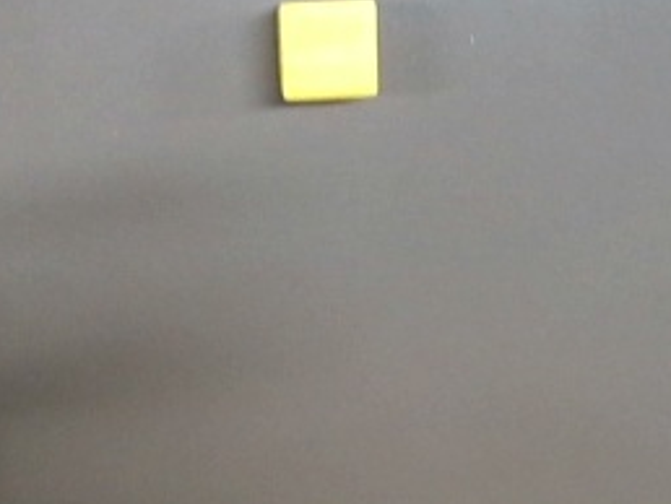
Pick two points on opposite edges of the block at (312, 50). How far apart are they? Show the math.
Actual size ≈ 5.0 cm
Edge pixels: (279, 52), (375, 47)
Size in the image = √((375 - 279)² + (52 - 47)²) = 96 px
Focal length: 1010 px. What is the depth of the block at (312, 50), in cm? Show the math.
Depth = focal length × actual size / size in the image = 1010 × 5.0 / 96 = 52.6 cm
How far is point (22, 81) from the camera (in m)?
0.567
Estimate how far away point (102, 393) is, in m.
0.605
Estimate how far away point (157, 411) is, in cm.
60.8
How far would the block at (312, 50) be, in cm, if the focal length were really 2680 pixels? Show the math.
Depth = focal length × actual size / size in the image = 2680 × 5.0 / 96 = 139.6 cm
